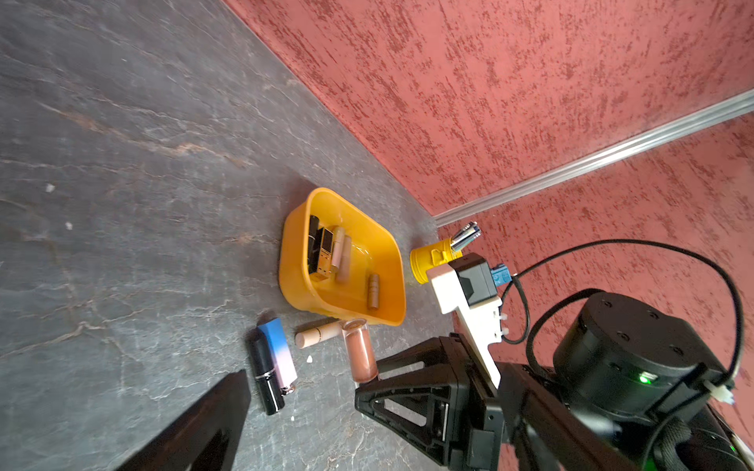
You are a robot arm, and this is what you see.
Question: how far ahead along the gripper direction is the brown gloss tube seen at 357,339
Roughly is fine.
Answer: 0.10 m along the approach axis.

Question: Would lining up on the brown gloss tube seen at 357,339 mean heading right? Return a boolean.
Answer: false

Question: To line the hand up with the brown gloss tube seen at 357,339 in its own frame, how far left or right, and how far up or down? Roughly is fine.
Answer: Go 0.01 m to the left and 0.08 m down.

